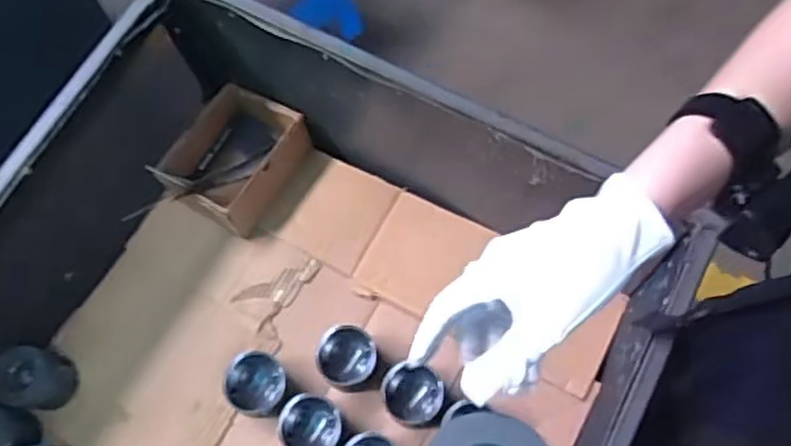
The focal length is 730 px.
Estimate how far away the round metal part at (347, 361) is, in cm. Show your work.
Edge pixels: (347, 324), (347, 391)
Real size ≈ 9.8 cm
Apparent size = 391 − 324 = 67 px
Depth = focal length × real size ÷ apparent size = 730 × 9.8 ÷ 67 = 106.8 cm
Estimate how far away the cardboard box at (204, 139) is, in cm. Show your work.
Edge pixels: (275, 102), (197, 211)
Real size ≈ 21.9 cm
Apparent size = √((275 − 197)² + (211 − 102)²) = 134 px
Depth = focal length × real size ÷ apparent size = 730 × 21.9 ÷ 134 = 119.3 cm
